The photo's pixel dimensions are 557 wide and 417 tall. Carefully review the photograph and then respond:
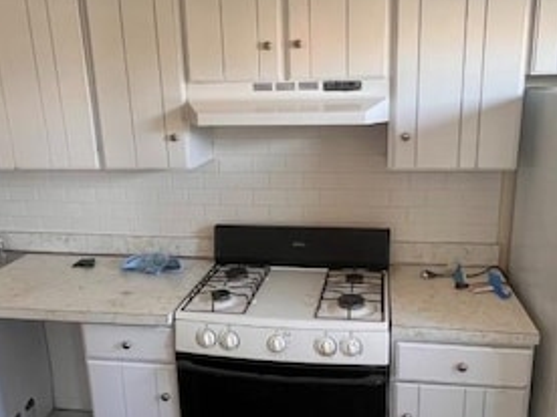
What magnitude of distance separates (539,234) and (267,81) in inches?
43.5

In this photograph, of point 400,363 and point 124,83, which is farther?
point 124,83

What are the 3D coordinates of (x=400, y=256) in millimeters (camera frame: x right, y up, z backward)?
(544, -216, -2260)

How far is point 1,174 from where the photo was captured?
2.55m

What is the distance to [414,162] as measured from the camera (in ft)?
6.22

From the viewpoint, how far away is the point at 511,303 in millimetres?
1837

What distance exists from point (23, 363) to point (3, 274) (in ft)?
1.81

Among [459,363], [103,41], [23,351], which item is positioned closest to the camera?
[459,363]

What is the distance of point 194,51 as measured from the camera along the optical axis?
1943 mm

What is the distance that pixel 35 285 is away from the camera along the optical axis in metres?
2.18

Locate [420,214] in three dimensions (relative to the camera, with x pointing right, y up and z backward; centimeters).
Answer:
(62, -3, -221)

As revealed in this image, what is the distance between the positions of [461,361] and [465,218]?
2.33ft

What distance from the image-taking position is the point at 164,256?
2356mm

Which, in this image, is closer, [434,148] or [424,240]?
[434,148]

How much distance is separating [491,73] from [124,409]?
5.99 feet

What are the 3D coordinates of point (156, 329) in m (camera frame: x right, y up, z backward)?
(-0.44, -0.44, -1.86)

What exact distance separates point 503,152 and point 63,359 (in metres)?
2.40

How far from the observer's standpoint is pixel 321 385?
1.72 meters

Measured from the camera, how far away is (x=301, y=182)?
2278mm

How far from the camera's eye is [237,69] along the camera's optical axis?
1.93 m

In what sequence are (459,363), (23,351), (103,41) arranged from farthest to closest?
(23,351)
(103,41)
(459,363)

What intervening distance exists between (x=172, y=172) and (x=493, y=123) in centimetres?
138
